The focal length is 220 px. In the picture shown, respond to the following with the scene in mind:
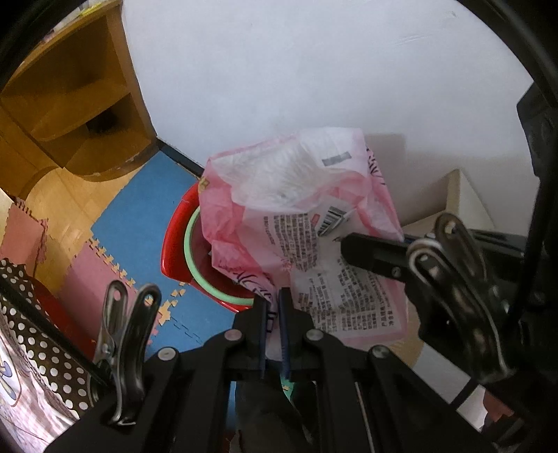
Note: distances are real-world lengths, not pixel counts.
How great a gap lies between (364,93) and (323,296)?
11.05 inches

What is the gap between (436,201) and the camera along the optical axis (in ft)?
0.982

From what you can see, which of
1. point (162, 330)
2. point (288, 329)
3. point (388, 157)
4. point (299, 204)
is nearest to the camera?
point (288, 329)

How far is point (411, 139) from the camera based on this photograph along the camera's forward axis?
0.244 meters

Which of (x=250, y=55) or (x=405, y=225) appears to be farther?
(x=405, y=225)

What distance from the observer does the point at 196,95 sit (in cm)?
42.5

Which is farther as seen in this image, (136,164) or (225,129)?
(136,164)

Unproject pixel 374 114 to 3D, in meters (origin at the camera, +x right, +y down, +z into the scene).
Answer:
(0.152, -0.183, 0.252)

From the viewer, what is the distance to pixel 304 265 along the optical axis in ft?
0.447

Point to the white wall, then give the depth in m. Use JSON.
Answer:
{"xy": [314, 70], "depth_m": 0.241}

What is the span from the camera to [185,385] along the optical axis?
60 mm

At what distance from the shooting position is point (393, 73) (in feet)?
0.578

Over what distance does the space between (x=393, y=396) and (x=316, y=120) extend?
385mm

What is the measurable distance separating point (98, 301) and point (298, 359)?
3.366ft

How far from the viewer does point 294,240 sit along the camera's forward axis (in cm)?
13.5

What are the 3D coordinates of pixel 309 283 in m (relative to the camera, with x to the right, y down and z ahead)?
(0.024, 0.030, 0.134)

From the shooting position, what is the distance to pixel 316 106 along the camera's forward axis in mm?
302

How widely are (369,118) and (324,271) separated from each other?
0.874 ft

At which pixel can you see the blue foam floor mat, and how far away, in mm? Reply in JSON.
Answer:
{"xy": [140, 223], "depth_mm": 803}
